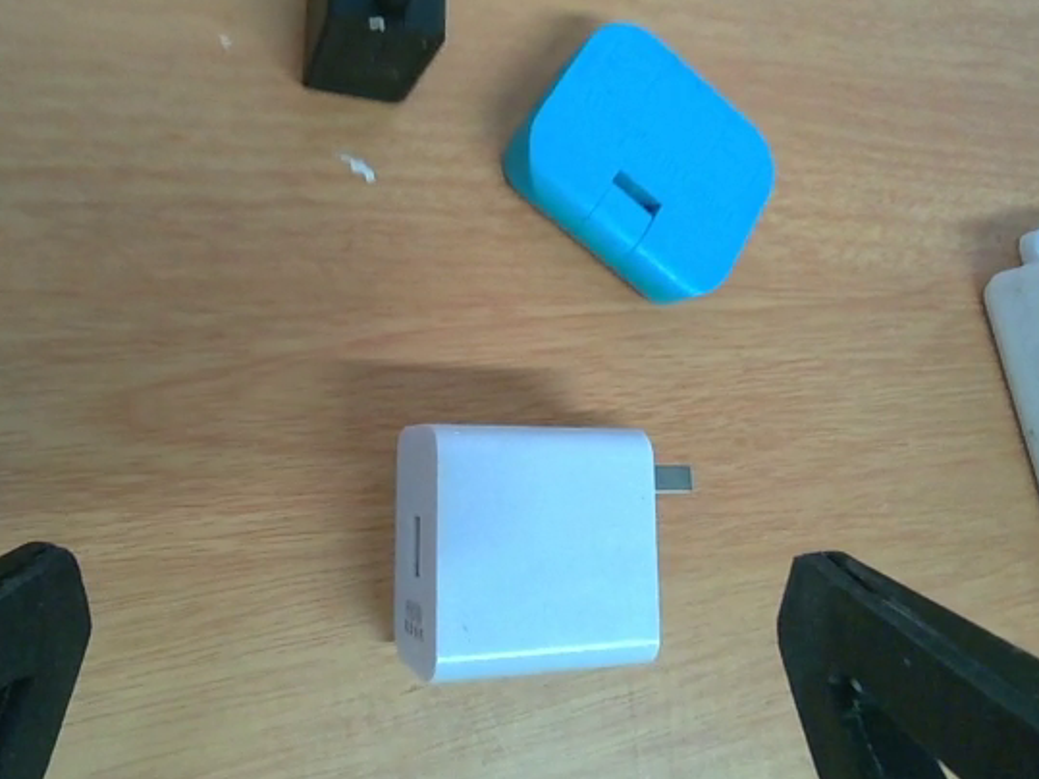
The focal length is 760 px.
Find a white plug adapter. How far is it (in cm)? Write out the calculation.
Position in the image: (527, 525)
Endpoints: (395, 552), (655, 558)
Size in the image = √((655 − 395)² + (558 − 552)²) = 260 px
Real size ≈ 5.5 cm
Depth = focal length × real size / size in the image = 760 × 5.5 / 260 = 16.1 cm
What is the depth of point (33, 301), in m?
0.15
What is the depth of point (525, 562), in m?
0.15
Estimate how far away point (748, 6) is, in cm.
23.4
